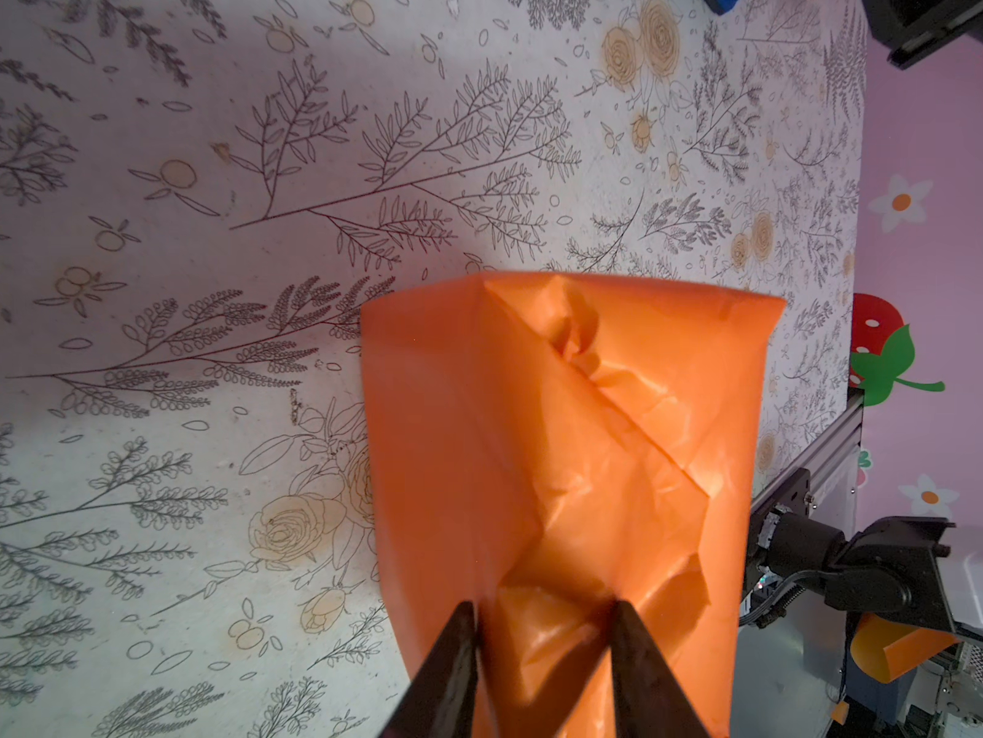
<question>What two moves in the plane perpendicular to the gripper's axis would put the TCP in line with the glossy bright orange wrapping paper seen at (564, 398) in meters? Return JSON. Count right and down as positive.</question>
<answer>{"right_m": 0.003, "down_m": -0.052}</answer>
